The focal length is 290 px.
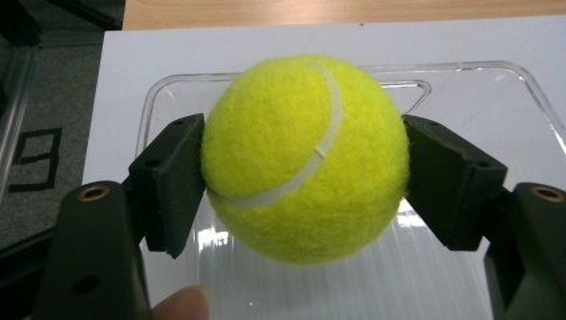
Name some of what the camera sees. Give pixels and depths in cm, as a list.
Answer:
- yellow tennis ball (303,156): 7.7 cm

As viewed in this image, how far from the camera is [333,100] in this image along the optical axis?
80 mm

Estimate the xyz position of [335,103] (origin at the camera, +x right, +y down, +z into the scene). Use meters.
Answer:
(0.015, -0.016, 0.080)

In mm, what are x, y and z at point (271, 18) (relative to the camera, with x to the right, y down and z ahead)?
(-9, -131, 267)

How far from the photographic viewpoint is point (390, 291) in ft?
0.49

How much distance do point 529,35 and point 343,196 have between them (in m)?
0.28

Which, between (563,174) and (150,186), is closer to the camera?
(150,186)

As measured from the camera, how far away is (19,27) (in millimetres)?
926

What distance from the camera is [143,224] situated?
0.08m

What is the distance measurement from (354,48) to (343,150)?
0.17m

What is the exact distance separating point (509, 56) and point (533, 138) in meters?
0.08

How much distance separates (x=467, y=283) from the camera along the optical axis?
154 mm

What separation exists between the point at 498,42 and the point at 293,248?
0.875 ft

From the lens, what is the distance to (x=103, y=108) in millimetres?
189

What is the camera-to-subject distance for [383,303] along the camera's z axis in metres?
0.15

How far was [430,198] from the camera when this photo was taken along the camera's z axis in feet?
0.29

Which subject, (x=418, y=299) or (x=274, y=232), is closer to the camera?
(x=274, y=232)

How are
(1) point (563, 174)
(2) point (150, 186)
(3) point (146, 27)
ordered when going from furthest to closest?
1. (3) point (146, 27)
2. (1) point (563, 174)
3. (2) point (150, 186)
